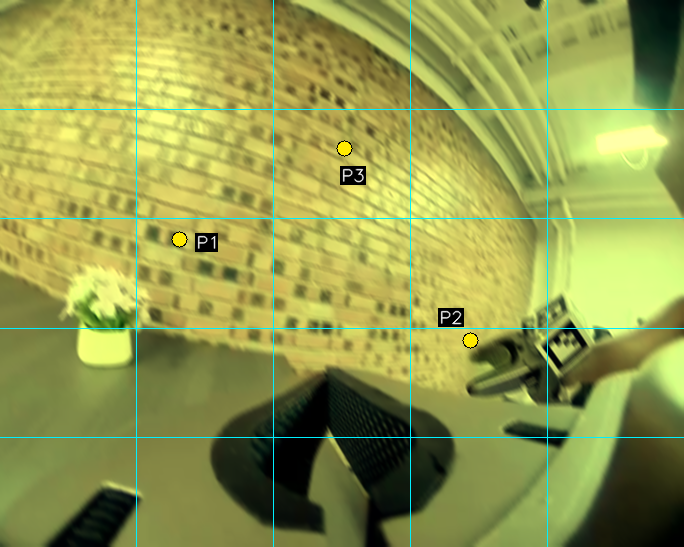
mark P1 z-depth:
48 cm
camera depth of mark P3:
71 cm
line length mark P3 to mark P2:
144 cm
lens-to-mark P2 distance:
128 cm
